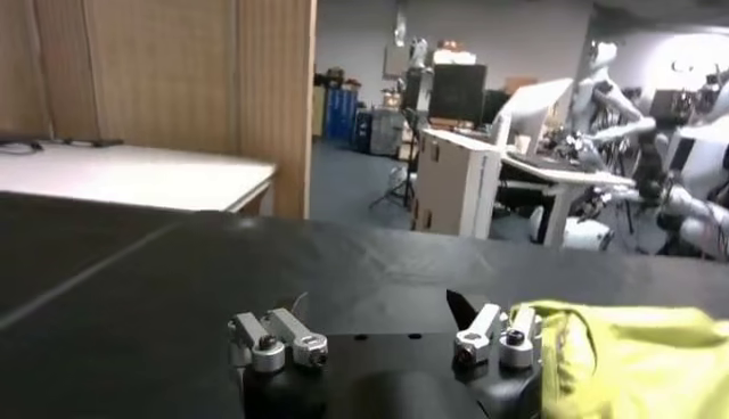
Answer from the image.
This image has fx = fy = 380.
1. what depth is pixel (209,64) at
1.37 m
2. What's the depth to pixel (147,26)?
1.32 m
3. Need depth of pixel (255,306) from the camera.
0.44 m
